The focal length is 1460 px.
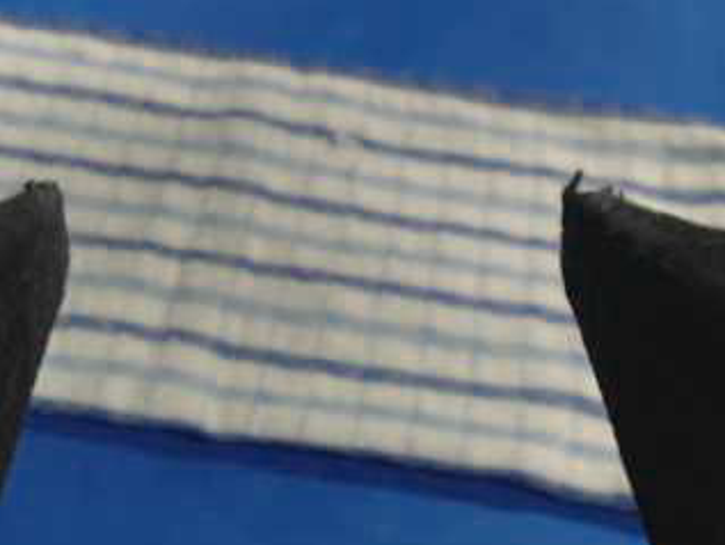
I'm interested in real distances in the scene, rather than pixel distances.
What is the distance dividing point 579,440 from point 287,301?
0.278ft

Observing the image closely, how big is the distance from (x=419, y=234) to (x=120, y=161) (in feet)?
0.299

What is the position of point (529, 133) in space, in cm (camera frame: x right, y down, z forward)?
(5.1, -4.2, 44.9)

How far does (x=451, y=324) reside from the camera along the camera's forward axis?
1.308ft

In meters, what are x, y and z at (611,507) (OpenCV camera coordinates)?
(0.063, 0.059, 0.380)

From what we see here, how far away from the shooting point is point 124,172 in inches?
16.68

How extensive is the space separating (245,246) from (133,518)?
0.082m

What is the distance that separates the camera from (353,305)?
1.306ft

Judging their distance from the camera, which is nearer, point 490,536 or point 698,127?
point 490,536

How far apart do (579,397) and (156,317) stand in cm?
11.4

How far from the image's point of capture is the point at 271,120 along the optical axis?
1.410 feet

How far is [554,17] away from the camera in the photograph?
1.625 ft

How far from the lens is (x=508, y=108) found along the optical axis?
0.455 meters

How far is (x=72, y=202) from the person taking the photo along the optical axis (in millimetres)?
417

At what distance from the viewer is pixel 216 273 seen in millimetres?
397

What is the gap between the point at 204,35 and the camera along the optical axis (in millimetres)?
471

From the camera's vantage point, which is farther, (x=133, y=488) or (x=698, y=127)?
(x=698, y=127)

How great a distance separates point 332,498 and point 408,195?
97 mm

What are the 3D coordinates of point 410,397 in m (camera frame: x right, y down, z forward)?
(0.012, 0.032, 0.384)

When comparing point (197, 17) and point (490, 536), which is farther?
point (197, 17)

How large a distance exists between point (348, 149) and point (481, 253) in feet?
0.168
